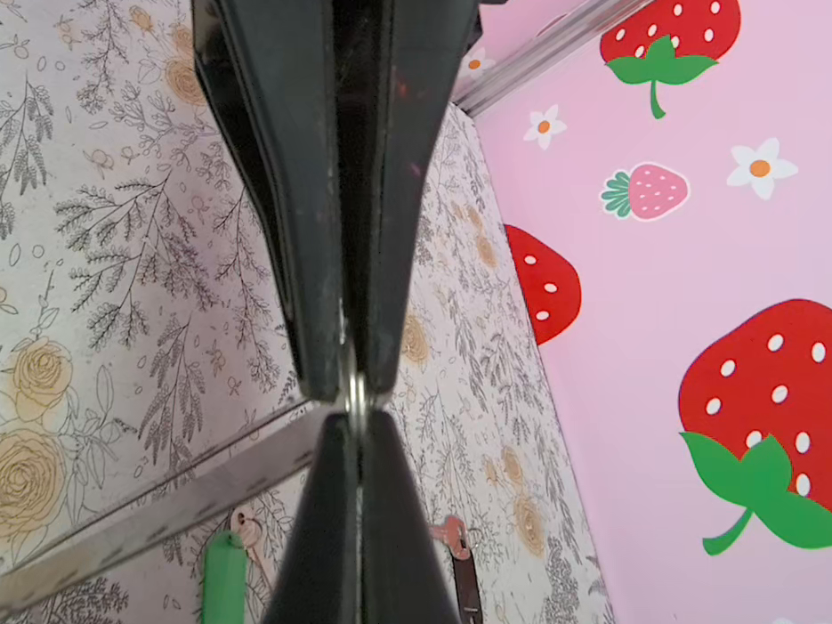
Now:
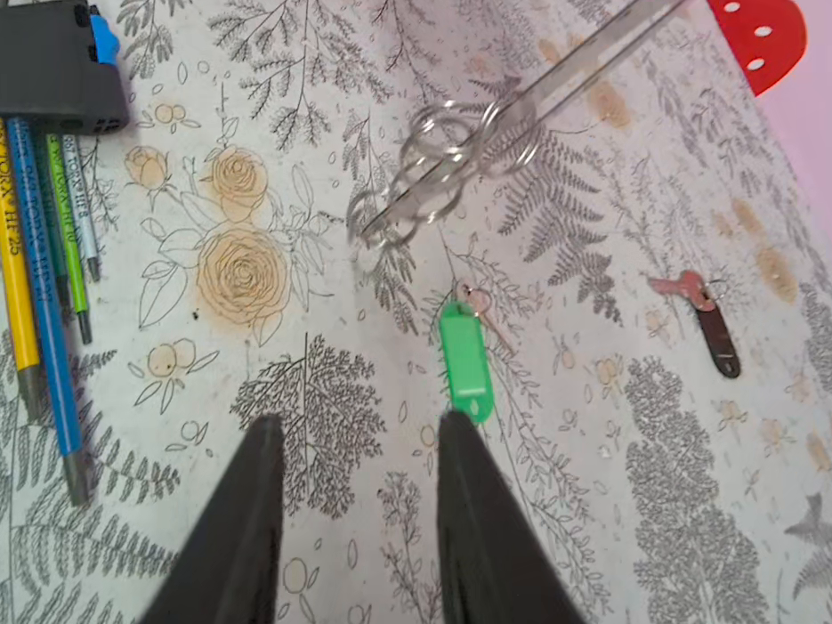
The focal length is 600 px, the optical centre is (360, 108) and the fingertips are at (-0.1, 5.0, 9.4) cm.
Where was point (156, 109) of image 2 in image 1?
out of view
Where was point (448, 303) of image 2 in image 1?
[220, 532]
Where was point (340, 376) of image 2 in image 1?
[90, 606]
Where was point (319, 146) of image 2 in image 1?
[133, 348]
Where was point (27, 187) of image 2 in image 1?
out of view
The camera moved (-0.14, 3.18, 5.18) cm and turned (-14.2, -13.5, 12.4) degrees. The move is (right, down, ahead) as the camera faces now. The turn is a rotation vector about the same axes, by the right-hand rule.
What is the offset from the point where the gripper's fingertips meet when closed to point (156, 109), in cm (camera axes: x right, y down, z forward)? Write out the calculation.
In image 1: out of view, so can't triangulate
Depth by eye ≈ 26.6 cm
Right of the camera = (x - centre x) · depth / focal length = (156 - 360) · 26.6 / 600 = -9.0 cm
Down from the camera = (y - centre y) · depth / focal length = (109 - 108) · 26.6 / 600 = 0.0 cm
From the fingertips = (right, down, depth) - fingertips = (-9.0, 0.0, 26.6) - (-0.1, 5.0, 9.4) = (-8.9, -5.0, 17.2) cm
Between the fingers? no
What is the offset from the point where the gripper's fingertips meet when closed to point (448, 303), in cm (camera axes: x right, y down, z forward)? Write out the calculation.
In image 1: (220, 532)
Lens distortion: small, but non-square pixels can throw off triangulation
Depth by eye ≈ 29.0 cm
Right of the camera ≈ 4.3 cm
Down from the camera ≈ 8.8 cm
From the fingertips = (right, down, depth) - fingertips = (4.3, 8.8, 29.0) - (-0.1, 5.0, 9.4) = (4.4, 3.8, 19.6) cm
Between the fingers? no
